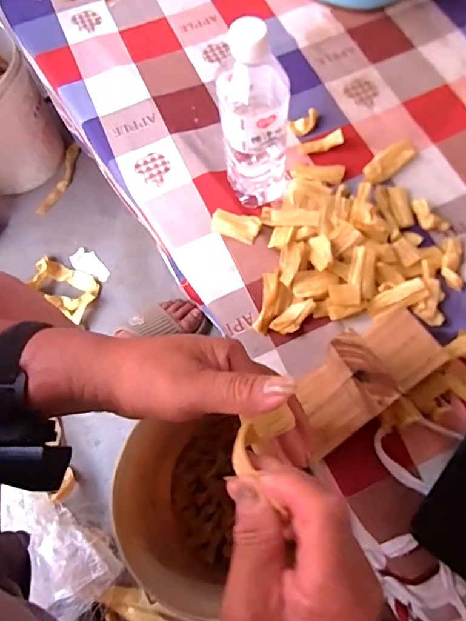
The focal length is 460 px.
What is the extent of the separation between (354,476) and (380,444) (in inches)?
1.51

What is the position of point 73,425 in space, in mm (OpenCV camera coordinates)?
(-268, 193, 818)

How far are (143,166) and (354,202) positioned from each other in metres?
0.262

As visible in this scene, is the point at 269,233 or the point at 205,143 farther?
the point at 205,143

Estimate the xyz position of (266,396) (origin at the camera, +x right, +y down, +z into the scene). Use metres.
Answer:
(0.020, 0.049, 0.269)

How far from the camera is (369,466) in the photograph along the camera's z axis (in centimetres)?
43.2

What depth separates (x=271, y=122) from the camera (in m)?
0.421

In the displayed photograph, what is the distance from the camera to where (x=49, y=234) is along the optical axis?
100.3 cm

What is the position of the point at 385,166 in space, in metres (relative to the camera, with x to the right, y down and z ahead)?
(0.184, -0.174, 0.538)

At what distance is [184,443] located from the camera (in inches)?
30.44

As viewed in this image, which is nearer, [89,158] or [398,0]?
[398,0]

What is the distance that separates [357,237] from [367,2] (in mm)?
372

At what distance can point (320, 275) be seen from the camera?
0.486 meters

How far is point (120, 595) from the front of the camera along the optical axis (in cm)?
71.2

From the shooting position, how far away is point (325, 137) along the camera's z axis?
56.5 centimetres

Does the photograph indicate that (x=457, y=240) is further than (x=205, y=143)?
No

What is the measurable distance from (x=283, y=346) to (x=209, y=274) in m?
0.116

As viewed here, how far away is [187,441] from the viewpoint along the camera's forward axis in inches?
30.74

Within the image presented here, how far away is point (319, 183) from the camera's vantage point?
21.33 inches

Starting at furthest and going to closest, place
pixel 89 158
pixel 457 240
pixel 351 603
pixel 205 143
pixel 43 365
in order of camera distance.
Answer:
pixel 89 158, pixel 205 143, pixel 457 240, pixel 43 365, pixel 351 603

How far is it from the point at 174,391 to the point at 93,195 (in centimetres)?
84.1

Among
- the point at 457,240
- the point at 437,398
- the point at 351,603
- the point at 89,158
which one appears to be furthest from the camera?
the point at 89,158

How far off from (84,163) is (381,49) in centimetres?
68.1
